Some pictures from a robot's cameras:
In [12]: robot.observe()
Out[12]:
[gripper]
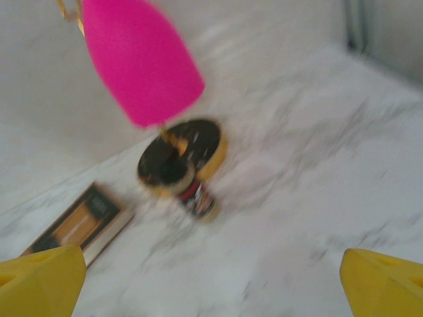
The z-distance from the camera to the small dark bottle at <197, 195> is 11.3 inches.
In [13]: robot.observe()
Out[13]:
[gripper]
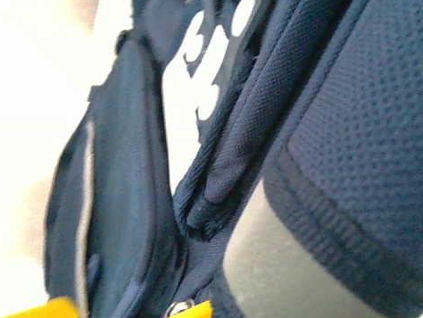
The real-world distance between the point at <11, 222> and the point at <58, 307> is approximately 16.9 inches.
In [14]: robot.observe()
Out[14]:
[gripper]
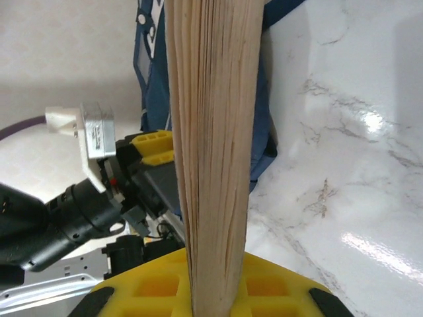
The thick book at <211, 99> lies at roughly 2.1 inches from the camera.
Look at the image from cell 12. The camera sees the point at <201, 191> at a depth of 11.4 inches.
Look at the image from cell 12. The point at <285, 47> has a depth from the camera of 17.8 inches.
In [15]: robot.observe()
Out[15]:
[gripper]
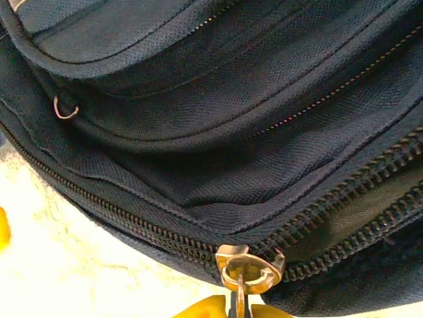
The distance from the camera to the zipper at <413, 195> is 3.1 inches.
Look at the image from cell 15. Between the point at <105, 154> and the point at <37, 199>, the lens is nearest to the point at <105, 154>.
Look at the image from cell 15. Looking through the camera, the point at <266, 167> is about 4.1 inches away.
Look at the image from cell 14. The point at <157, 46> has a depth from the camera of 14.5 inches.
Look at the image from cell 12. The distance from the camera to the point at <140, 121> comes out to 9.3 inches.
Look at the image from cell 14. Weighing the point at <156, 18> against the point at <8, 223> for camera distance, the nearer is the point at <8, 223>.
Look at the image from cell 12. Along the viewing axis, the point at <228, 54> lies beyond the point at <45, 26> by 3.1 inches.
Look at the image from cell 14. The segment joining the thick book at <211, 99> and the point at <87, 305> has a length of 2.1 inches.
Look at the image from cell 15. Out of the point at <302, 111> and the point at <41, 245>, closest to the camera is the point at <302, 111>.
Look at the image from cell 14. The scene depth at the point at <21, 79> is 24.6 inches.
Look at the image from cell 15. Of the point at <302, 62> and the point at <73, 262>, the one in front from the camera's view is the point at <302, 62>.
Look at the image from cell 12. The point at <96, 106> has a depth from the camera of 18.1 inches.
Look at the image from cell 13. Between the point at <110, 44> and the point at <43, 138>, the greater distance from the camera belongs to the point at <43, 138>.
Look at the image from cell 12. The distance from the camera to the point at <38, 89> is 16.6 inches.
